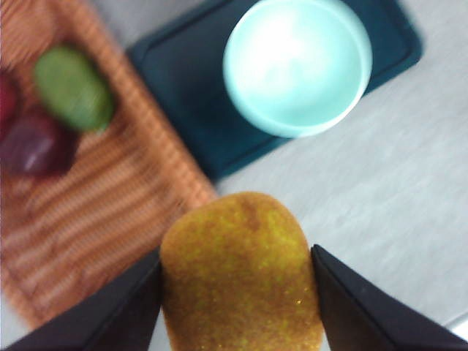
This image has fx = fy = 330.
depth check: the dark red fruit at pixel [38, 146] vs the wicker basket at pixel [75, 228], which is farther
The wicker basket is more distant.

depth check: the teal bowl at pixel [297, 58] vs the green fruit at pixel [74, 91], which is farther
The teal bowl is more distant.

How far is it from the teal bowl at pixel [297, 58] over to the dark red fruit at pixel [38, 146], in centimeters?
Approximately 24.9 centimeters.

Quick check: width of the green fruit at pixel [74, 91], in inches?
It's about 2.0 inches across.

